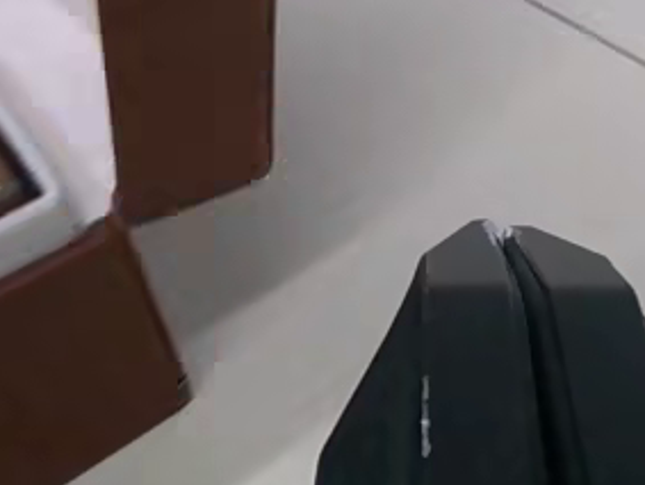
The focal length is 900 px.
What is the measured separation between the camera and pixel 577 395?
65 millimetres

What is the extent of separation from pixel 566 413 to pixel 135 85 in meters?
0.091

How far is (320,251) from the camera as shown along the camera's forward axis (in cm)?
20.5

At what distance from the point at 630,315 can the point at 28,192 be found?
105 millimetres

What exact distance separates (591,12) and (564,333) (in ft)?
0.699

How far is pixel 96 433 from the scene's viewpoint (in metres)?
0.174

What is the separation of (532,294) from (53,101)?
0.118 meters

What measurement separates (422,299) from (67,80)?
0.118 meters

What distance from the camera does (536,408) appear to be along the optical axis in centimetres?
6.5

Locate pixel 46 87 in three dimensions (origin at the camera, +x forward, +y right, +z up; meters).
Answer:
(0.171, -0.051, 0.029)

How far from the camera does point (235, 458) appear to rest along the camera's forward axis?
176 mm

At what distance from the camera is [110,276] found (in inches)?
6.05

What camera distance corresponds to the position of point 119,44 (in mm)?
130

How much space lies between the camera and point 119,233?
15.0cm

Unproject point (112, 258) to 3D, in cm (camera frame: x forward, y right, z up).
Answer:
(15.1, -3.4, -0.2)

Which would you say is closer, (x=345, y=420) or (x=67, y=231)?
(x=345, y=420)

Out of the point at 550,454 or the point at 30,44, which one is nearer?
the point at 550,454

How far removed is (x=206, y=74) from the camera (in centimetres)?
13.9

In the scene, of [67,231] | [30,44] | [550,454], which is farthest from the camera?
[30,44]

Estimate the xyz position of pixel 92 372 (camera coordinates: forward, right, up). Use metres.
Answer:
(0.164, -0.040, -0.023)

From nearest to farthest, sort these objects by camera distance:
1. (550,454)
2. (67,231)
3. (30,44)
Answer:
(550,454) → (67,231) → (30,44)

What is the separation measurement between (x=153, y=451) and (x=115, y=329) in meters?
0.031
